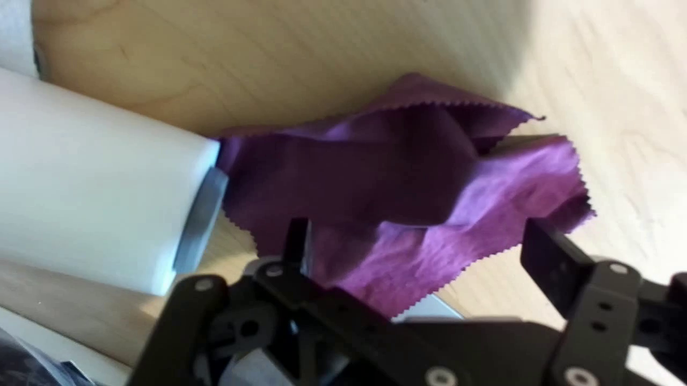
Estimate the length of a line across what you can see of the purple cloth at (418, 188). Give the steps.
True size: about 15.3 cm
Endpoints: (256, 244), (565, 138)
Apparent size = sqrt((565 - 256)^2 + (244 - 138)^2) = 327 px
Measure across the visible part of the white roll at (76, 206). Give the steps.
True size: about 6.2 cm
Endpoints: (54, 271), (111, 105)
Apparent size = sqrt((111 - 54)^2 + (271 - 105)^2) = 176 px
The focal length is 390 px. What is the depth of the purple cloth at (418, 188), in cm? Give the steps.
Depth = focal length * true size / apparent size = 390 * 15.3 / 327 = 18.2 cm
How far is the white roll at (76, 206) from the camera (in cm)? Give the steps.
Depth = focal length * true size / apparent size = 390 * 6.2 / 176 = 13.7 cm
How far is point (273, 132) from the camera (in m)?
0.17
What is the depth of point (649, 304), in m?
0.11
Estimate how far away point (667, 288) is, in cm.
11.4
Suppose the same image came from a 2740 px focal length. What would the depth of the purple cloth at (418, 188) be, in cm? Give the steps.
Depth = focal length * true size / apparent size = 2740 * 15.3 / 327 = 128.2 cm
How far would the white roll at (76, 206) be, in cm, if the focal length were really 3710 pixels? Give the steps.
Depth = focal length * true size / apparent size = 3710 * 6.2 / 176 = 130.7 cm
